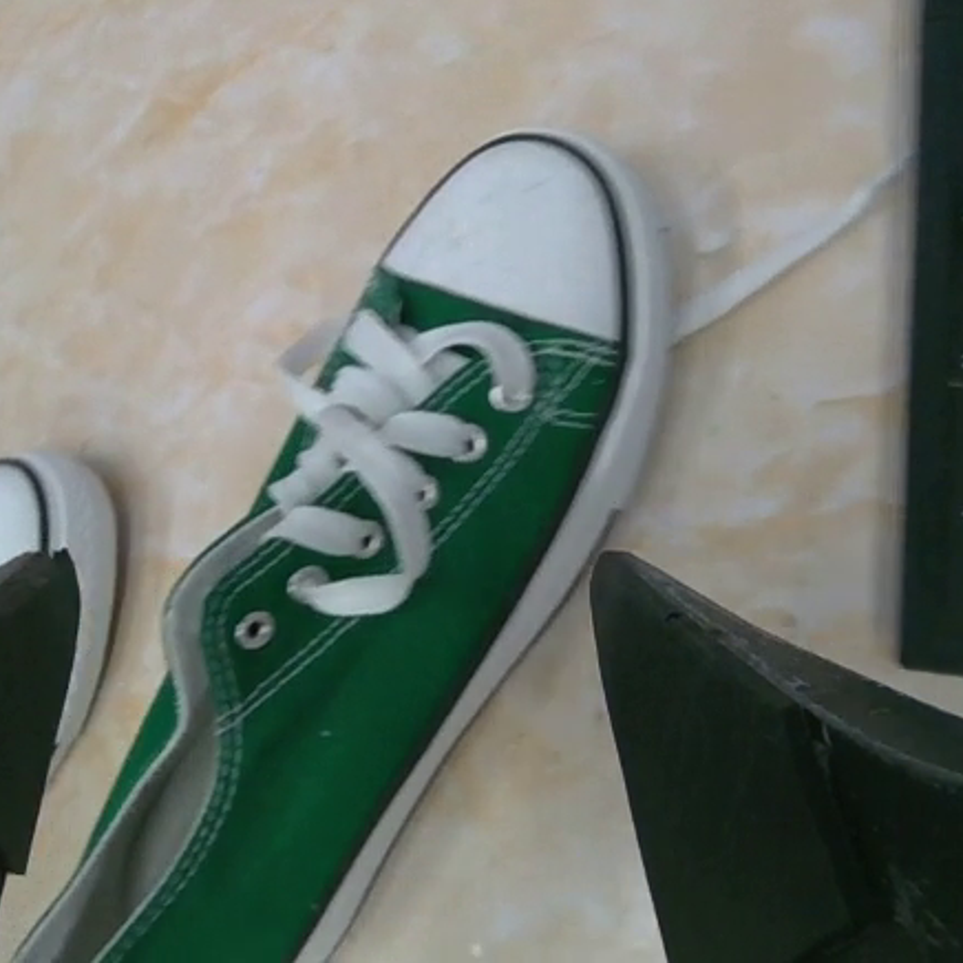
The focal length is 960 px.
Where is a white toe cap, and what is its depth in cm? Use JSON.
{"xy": [511, 235], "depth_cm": 24.9}
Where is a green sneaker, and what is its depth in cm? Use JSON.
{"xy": [354, 619], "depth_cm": 23.6}
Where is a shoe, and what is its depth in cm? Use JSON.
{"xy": [29, 504], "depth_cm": 31.7}
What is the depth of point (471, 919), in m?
0.247
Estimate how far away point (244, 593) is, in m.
0.227
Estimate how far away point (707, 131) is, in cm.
27.9
